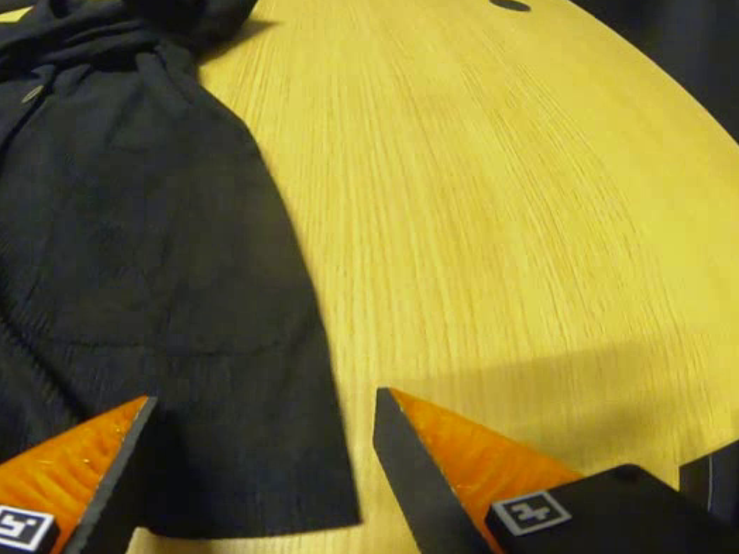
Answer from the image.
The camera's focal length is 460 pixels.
the point at (278,133) to the garment at (86,267) dist: 133 millimeters
farther of the point at (278,133) and the point at (625,295): the point at (278,133)
distance from the point at (490,358) to the point at (59,28): 384 millimeters
camera range to the garment at (86,267): 166 millimeters
